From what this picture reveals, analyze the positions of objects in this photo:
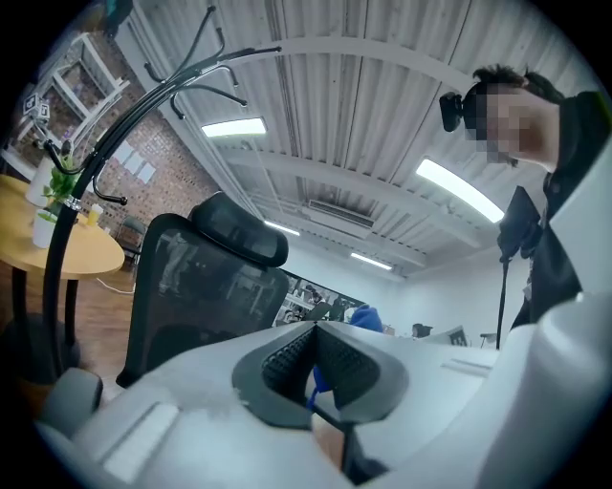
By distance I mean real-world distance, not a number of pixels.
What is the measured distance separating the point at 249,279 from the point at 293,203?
2.95 m

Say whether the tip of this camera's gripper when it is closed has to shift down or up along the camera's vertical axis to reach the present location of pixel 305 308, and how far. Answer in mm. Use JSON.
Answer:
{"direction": "down", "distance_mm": 1147}

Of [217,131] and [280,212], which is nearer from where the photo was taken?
[217,131]

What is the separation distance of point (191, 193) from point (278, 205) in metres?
1.92

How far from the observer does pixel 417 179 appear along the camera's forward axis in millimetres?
1590

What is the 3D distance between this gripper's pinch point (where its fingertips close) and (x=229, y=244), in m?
0.41

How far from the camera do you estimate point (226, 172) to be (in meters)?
2.60

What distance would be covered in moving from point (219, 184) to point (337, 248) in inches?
138.81

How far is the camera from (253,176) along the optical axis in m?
2.90

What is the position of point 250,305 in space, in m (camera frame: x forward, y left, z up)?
(0.444, 0.199, -0.198)

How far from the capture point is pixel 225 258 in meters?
0.41

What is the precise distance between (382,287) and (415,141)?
3673 mm

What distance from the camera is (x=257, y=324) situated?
454 mm

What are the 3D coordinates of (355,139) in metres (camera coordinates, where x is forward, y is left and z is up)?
(1.525, -0.573, 1.336)

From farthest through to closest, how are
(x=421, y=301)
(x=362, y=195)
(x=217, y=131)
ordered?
1. (x=421, y=301)
2. (x=362, y=195)
3. (x=217, y=131)

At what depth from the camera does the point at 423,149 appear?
1210 millimetres

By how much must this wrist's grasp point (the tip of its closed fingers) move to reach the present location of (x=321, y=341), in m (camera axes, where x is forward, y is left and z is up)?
(-0.013, -0.001, -0.018)

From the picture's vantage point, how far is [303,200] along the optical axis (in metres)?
3.22

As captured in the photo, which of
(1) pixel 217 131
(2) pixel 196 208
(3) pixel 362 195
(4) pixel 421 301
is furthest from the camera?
(4) pixel 421 301

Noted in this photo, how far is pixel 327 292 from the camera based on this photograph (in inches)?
157.55

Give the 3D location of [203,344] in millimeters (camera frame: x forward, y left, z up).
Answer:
(306, 300, -278)

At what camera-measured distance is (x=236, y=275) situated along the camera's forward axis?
42.6 centimetres

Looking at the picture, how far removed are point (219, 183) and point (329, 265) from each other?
3583 mm

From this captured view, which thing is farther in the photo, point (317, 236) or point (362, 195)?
point (317, 236)

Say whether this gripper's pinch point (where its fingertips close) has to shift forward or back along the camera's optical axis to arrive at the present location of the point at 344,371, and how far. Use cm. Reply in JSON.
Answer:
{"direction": "back", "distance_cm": 3.8}

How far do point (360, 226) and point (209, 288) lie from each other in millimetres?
2645

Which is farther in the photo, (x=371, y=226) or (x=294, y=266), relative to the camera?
(x=294, y=266)
